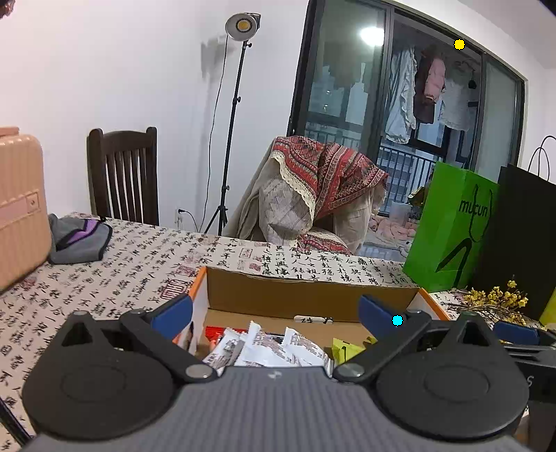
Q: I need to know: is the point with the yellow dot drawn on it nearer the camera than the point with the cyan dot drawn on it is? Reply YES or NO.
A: NO
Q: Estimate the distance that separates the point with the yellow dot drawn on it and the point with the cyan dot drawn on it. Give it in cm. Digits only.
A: 286.4
